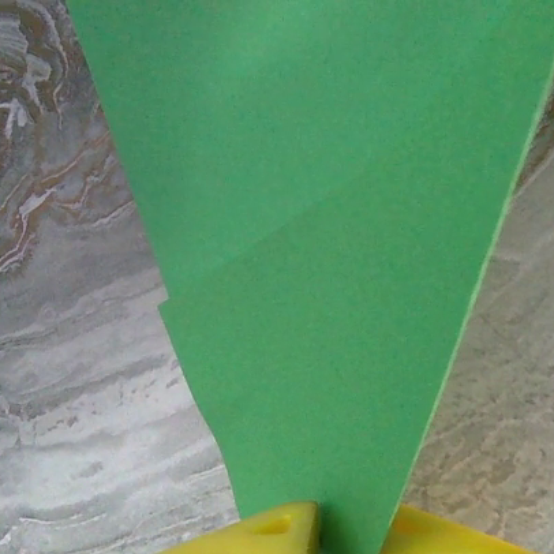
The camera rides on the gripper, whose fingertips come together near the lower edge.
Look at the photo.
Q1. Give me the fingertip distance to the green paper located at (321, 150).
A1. 6.9 centimetres.

